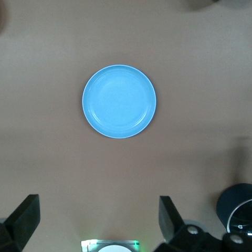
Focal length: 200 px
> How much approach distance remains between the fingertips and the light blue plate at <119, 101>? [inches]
Roughly 16.3 inches.
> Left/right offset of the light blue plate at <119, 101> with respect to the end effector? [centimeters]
2.9 centimeters right.
